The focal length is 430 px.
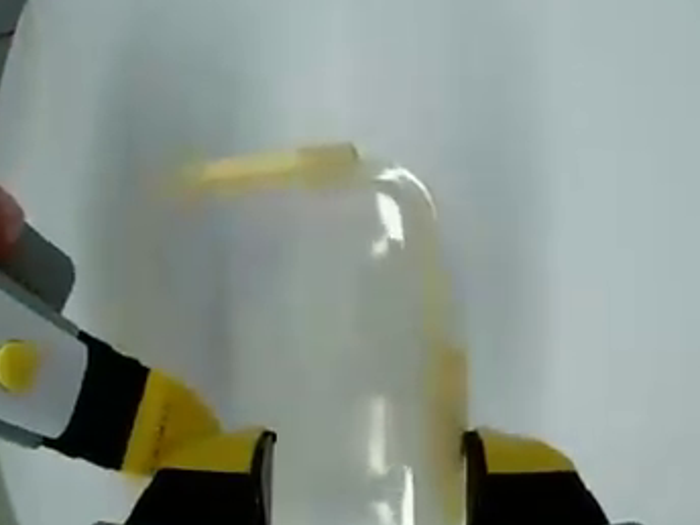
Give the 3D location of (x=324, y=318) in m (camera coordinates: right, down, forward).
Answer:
(-0.012, 0.026, 0.200)

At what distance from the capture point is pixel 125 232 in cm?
21.9

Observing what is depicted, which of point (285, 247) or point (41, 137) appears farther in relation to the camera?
point (41, 137)

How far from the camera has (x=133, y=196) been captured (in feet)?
0.717

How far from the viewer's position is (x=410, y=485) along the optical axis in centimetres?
19.1

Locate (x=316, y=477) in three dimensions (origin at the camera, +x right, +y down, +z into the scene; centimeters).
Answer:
(-1.7, 10.8, 19.8)

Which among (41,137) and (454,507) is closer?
(454,507)

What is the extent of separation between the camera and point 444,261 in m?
0.192

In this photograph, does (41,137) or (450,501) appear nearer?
(450,501)

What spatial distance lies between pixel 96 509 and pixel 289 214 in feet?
0.785

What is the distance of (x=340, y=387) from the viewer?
0.648ft

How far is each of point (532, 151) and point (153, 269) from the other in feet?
0.663

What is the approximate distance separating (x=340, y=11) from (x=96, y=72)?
16.5 cm

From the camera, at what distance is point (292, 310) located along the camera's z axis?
0.664 ft

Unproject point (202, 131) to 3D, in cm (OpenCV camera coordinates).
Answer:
(-7.9, -7.0, 21.3)

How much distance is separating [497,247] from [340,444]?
0.393ft

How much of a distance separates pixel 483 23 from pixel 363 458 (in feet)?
0.752

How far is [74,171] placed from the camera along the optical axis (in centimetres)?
22.7

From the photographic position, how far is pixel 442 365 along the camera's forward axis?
0.191 m

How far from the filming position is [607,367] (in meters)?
0.178

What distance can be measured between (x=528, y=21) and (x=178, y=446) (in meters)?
0.242
